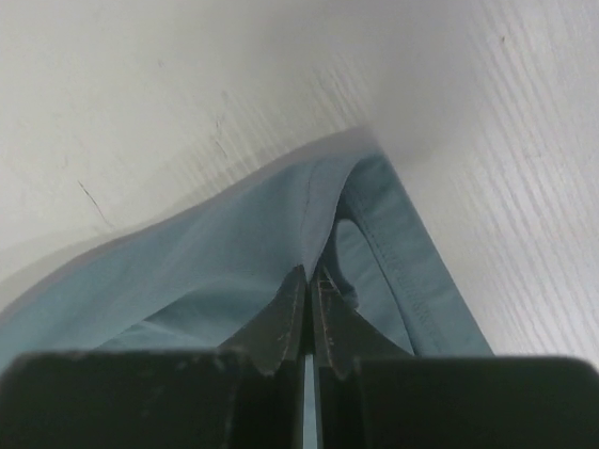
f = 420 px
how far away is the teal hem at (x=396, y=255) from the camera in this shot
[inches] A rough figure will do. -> 7in.
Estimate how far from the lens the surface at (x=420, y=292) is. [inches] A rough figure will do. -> 8in.
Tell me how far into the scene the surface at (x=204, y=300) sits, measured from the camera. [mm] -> 234mm.
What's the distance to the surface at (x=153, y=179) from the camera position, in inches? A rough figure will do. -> 8in.
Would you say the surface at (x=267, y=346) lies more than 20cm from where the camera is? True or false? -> False.
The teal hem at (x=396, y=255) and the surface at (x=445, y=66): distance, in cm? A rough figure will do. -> 8cm.
